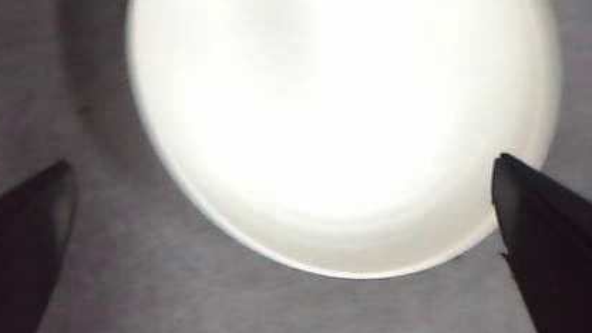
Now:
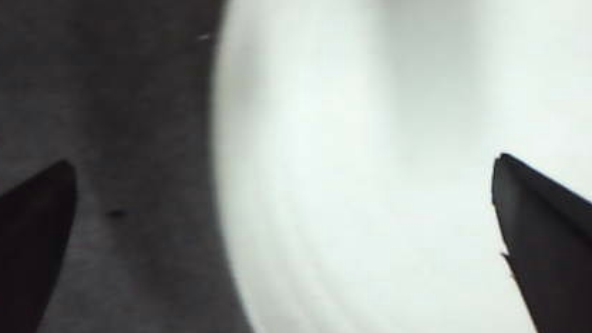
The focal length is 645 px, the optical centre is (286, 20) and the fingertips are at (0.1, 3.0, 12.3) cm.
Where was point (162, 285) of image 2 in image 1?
[112, 148]
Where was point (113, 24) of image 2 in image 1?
[79, 10]
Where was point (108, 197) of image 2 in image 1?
[80, 98]
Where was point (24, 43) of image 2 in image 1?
[33, 19]
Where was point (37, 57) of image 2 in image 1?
[40, 26]
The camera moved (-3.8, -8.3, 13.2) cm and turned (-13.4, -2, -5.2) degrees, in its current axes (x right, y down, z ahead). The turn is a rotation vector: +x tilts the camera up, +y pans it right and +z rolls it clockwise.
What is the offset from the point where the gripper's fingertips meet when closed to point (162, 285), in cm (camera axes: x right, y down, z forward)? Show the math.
In image 1: (112, 148)
Lens distortion: small
Corrected for the turn = (112, 148) rotated by (13.4, 2, 5.2) degrees = (135, -20)
Shift in y = -20 - 285 = -305 px
Pixels from centre = -20 - 20 = -40 px
Depth = (focal length · move down - pixels from centre · move ahead) / shift = (645 · (-8.3) - (-40) · 13.2) / (-305) = (-5353.5 - (-528)) / (-305) = -4825.5 / (-305) = 15.8 cm
Right of the camera = (x - centre x) · depth / focal length = (162 - 286) · 15.8 / 645 = -3.0 cm
Down from the camera = (y - centre y) · depth / focal length = (285 - 20) · 15.8 / 645 = 6.5 cm
Offset = (right, down, depth) - fingertips = (-3.0, 6.5, 15.8) - (0.1, 3.0, 12.3) = (-3.1, 3.5, 3.5) cm
Would closing now pinch that exact spot? no
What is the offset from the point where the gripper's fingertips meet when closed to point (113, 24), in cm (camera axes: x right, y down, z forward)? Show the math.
In image 1: (79, 10)
Lens distortion: small
Corrected for the turn = (79, 10) rotated by (13.4, 2, 5.2) degrees = (106, -162)
Shift in y = -162 - 24 = -186 px
Pixels from centre = -162 - 20 = -182 px
Depth = (focal length · move down - pixels from centre · move ahead) / shift = (645 · (-8.3) - (-182) · 13.2) / (-186) = (-5353.5 - (-2402.4)) / (-186) = -2951.1 / (-186) = 15.9 cm
Right of the camera = (x - centre x) · depth / focal length = (113 - 286) · 15.9 / 645 = -4.3 cm
Down from the camera = (y - centre y) · depth / focal length = (24 - 20) · 15.9 / 645 = 0.1 cm
Offset = (right, down, depth) - fingertips = (-4.3, 0.1, 15.9) - (0.1, 3.0, 12.3) = (-4.4, -2.9, 3.6) cm
Would closing now pinch that exact spot? no
